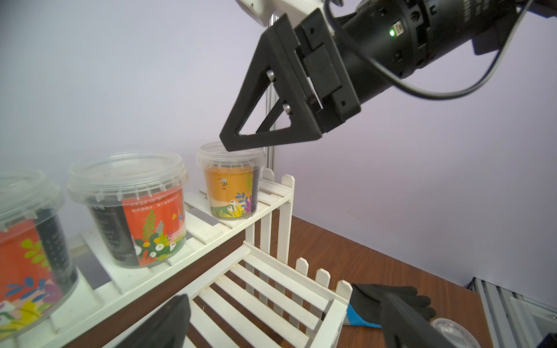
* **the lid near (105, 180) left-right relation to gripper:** Left.
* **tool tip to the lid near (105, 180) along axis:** 4.3 cm.
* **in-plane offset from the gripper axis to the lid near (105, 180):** 10.3 cm to the left, 4.0 cm up.
